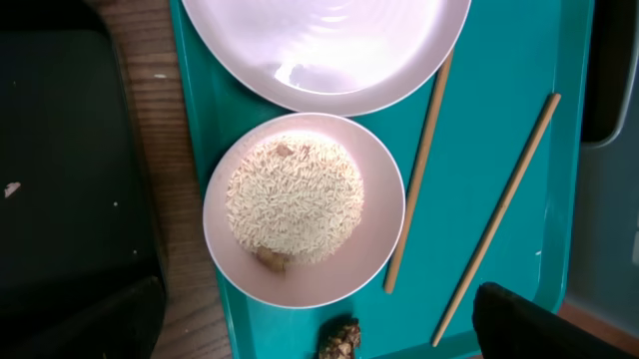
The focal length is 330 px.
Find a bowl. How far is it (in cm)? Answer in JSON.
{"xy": [314, 284], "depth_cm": 21.5}
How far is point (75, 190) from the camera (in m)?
0.20
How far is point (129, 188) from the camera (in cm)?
20.6
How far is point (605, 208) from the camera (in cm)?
27.0
